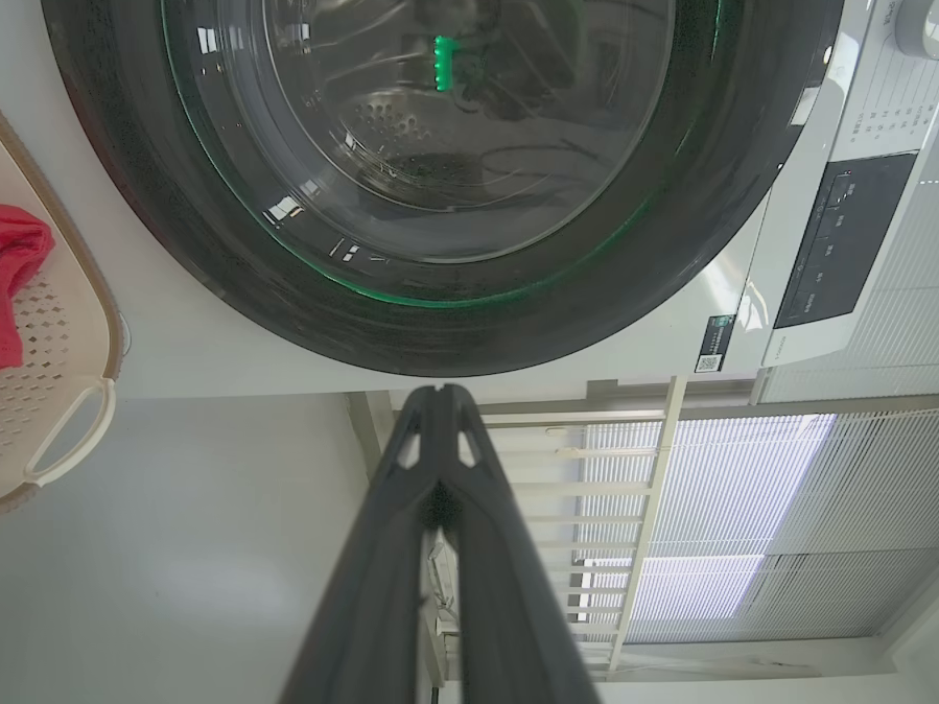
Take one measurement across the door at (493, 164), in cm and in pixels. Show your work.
Physical size: about 47.8 cm
Edge pixels: (102, 164), (782, 164)
Size in pixels = 782 - 102 = 680 px
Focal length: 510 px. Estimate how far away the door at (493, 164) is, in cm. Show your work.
Depth = focal length * physical size / size in pixels = 510 * 47.8 / 680 = 35.9 cm
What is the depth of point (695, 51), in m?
0.32
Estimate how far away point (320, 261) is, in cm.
41.8
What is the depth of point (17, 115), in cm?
38.7
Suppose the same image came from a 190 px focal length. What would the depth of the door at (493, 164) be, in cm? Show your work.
Depth = focal length * physical size / size in pixels = 190 * 47.8 / 680 = 13.4 cm
